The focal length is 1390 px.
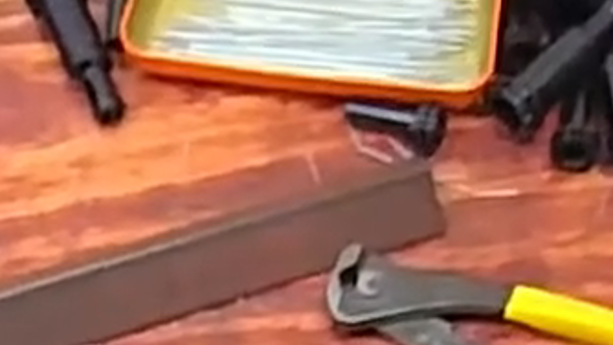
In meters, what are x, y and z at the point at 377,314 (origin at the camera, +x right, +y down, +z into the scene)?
(0.024, 0.049, 0.481)

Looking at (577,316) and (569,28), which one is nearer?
(577,316)

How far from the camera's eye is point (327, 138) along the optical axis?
0.537 meters

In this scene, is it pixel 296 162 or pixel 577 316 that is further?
pixel 296 162

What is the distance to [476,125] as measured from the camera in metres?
0.540

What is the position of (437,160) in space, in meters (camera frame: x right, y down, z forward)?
(0.050, -0.005, 0.529)

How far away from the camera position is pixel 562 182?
0.522 meters

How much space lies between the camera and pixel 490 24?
1.801 ft

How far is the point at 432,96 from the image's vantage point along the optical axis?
54.0 centimetres

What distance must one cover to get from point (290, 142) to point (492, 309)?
0.354 feet

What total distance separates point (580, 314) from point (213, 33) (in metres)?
0.191

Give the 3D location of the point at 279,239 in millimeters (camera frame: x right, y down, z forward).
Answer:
(-9, 24, 495)

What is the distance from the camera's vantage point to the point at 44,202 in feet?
1.711

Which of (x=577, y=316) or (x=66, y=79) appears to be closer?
(x=577, y=316)

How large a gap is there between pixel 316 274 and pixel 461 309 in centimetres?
5.3

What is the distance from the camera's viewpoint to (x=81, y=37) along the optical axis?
1.805 ft

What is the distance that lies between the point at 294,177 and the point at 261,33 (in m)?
0.069

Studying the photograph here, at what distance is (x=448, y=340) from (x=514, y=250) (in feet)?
0.156

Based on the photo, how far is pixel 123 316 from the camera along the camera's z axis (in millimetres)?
492

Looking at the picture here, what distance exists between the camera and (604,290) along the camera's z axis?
1.612 feet

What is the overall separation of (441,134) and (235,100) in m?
0.084
